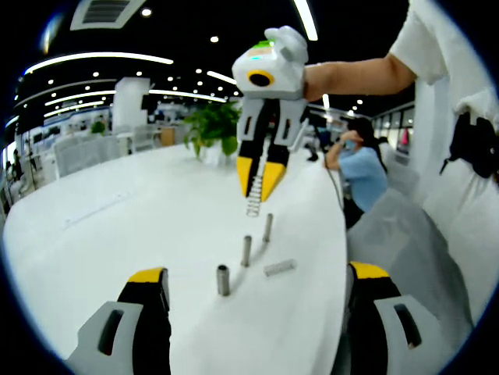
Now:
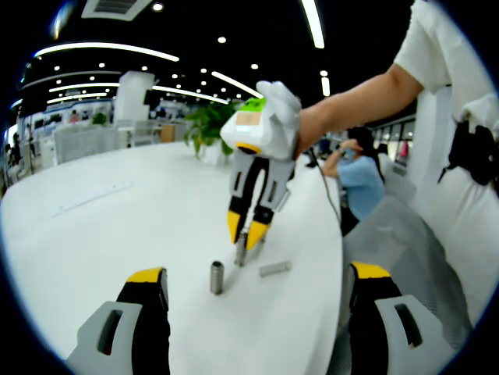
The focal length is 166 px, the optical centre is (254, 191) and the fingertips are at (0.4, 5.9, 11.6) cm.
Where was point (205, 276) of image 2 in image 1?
[211, 280]
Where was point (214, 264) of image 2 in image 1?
[220, 268]
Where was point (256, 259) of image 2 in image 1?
[261, 259]
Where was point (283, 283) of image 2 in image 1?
[289, 281]
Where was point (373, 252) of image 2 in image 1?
[378, 245]
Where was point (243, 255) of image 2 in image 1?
[249, 255]
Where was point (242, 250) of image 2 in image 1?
[247, 252]
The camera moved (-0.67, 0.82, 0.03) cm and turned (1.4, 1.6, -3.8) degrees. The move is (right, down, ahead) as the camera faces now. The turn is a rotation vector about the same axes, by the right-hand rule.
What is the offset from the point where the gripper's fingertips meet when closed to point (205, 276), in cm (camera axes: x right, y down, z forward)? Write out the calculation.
Match in image 1: (211, 280)
Lens distortion: too large to triangulate
Estimated depth ≈ 20.7 cm
Right of the camera ≈ -7.1 cm
Down from the camera ≈ 12.2 cm
Offset = (right, down, depth) − fingertips = (-7.1, 12.2, 20.7) − (0.4, 5.9, 11.6) = (-7.5, 6.3, 9.1) cm
Between the fingers? no
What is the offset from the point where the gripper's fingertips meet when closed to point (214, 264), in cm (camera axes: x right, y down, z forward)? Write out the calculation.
Match in image 1: (220, 268)
Lens distortion: small
Corrected for the turn = (220, 268) rotated by (-1.4, -1.6, 3.8) degrees = (209, 271)
Parallax in y = 271 − 264 = 7 px, too small to triangulate
Estimated depth ≈ 17.1 cm
Right of the camera ≈ -4.6 cm
Down from the camera ≈ 8.3 cm
Offset = (right, down, depth) − fingertips = (-4.6, 8.3, 17.1) − (0.4, 5.9, 11.6) = (-5.0, 2.4, 5.5) cm
Between the fingers? no
